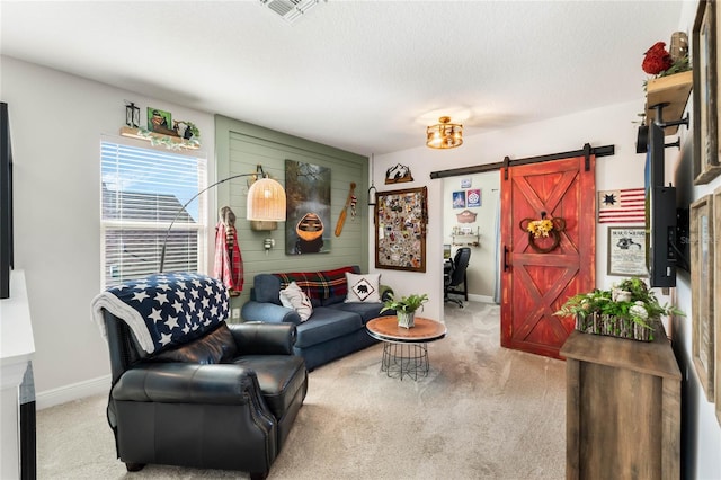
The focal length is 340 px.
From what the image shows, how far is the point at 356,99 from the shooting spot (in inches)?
123

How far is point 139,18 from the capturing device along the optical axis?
1969mm

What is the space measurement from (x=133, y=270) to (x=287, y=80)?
2.18 m

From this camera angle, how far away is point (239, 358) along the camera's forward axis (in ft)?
7.86

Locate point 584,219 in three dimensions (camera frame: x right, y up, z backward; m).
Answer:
(2.28, 0.21, -3.43)

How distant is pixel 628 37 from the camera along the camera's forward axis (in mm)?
2178

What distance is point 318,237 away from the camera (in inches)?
183

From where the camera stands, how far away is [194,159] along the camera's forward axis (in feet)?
11.2

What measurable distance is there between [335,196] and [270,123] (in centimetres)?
145

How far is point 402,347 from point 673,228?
9.55ft

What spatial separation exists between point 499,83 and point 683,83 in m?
1.64

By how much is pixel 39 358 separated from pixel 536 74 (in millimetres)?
4421

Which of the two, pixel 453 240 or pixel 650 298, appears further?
pixel 453 240

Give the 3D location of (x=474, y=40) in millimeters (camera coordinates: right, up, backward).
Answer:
(750, 1311, -2201)

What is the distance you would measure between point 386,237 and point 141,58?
365cm

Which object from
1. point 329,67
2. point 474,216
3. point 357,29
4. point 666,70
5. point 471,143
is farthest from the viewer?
point 474,216

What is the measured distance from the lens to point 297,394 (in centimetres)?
230

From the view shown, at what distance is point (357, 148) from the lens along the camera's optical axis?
4.89 m

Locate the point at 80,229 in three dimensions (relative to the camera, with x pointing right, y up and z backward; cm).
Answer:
(-227, 9, -272)

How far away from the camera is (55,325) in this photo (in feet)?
8.57

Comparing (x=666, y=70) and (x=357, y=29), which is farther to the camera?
(x=357, y=29)

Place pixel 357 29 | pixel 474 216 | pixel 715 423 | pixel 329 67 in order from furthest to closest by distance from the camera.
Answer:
pixel 474 216, pixel 329 67, pixel 357 29, pixel 715 423

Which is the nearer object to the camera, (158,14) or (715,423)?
(715,423)
